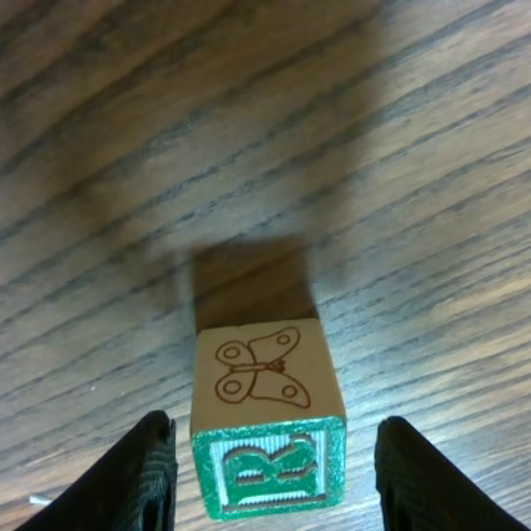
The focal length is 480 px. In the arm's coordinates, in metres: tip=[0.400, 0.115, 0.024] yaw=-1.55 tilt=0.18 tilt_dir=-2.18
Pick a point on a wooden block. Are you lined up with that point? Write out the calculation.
Wooden block: pixel (267, 413)
Going straight down, the gripper lands at: (286, 438)
Offset right in the picture ≈ -0.003 m
Offset up in the picture ≈ 0.008 m
Picture right, in the arm's axes = (cos(yaw), sin(yaw)) = (cos(-1.55), sin(-1.55)) = (0.021, -1.000)
Picture up, in the arm's axes = (-sin(yaw), cos(yaw)) = (1.000, 0.021)
Move = offset right × picture right + offset up × picture up = -0.003 × (0.021, -1.000) + 0.008 × (1.000, 0.021) = (0.008, 0.003) m
Goal = tip + move = (0.400, 0.115) + (0.008, 0.003) = (0.408, 0.118) m
Distance to move = √(0.008² + 0.003²) = 0.009 m
Lined up (within 0.02 m)? 0.009 < 0.02, so yes
